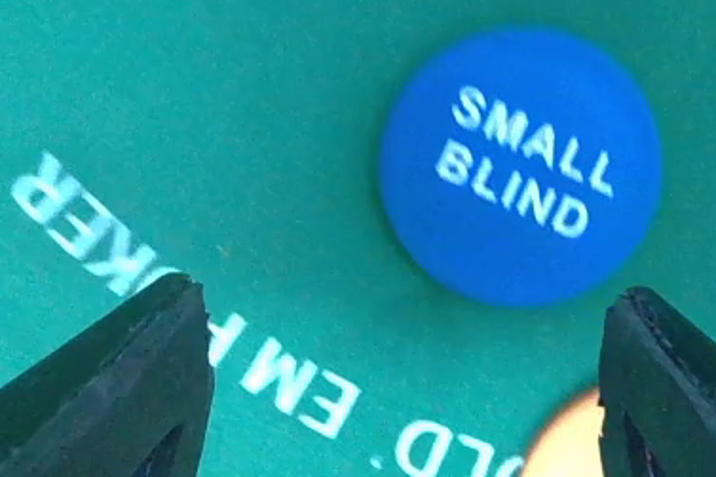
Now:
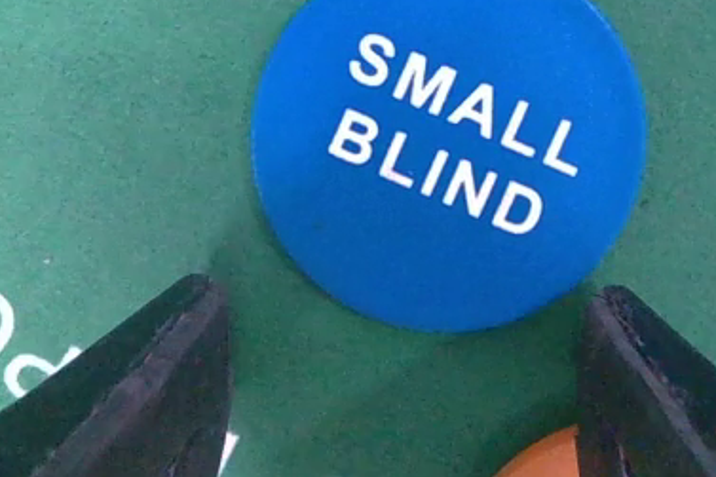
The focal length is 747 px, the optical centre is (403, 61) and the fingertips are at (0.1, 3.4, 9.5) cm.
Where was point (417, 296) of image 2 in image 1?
[498, 280]
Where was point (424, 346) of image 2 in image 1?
[499, 320]
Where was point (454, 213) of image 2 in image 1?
[525, 220]
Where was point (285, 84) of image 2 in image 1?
[406, 121]
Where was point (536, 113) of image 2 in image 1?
[584, 146]
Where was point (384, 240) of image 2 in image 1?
[475, 238]
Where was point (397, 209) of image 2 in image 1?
[485, 216]
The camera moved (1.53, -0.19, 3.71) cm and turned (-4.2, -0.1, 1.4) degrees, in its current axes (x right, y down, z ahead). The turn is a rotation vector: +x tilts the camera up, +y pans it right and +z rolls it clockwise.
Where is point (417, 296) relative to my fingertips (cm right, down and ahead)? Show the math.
Same point in image 1: (498, 280)
Lens distortion: small
With the camera's turn undone = (498, 280) rotated by (4.2, 0.1, -1.4) degrees = (502, 219)
Parallax in x = 502 - 417 = 85 px
Pixels from centre = 502 - 403 = 99 px
Depth = (focal length * move right - pixels from centre * move ahead) / parallax = (747 * 1.53 - 99 * 3.71) / 85 = (1142.91 - 367.29) / 85 = 775.62 / 85 = 9.1 cm
Right of the camera = (x - centre x) * depth / focal length = (417 - 403) * 9.1 / 747 = 0.2 cm
Down from the camera = (y - centre y) * depth / focal length = (296 - 61) * 9.1 / 747 = 2.9 cm
From the fingertips = (right, down, depth) - fingertips = (0.2, 2.9, 9.1) - (0.1, 3.4, 9.5) = (0.1, -0.5, -0.4) cm
Is that point where the fingertips would close? yes
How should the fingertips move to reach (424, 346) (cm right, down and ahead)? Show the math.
Same point in image 1: (499, 320)
Lens distortion: small
With the camera's turn undone = (499, 320) rotated by (4.2, 0.1, -1.4) degrees = (504, 258)
Parallax in y = 258 - 346 = -88 px
Pixels from centre = 258 - 61 = 197 px
Depth = (focal length * move down - pixels from centre * move ahead) / parallax = (747 * (-0.19) - 197 * 3.71) / (-88) = (-141.93 - 730.87) / (-88) = -872.8 / (-88) = 9.9 cm
Right of the camera = (x - centre x) * depth / focal length = (424 - 403) * 9.9 / 747 = 0.3 cm
Down from the camera = (y - centre y) * depth / focal length = (346 - 61) * 9.9 / 747 = 3.8 cm
From the fingertips = (right, down, depth) - fingertips = (0.3, 3.8, 9.9) - (0.1, 3.4, 9.5) = (0.2, 0.4, 0.4) cm
Is that point where the fingertips would close? yes
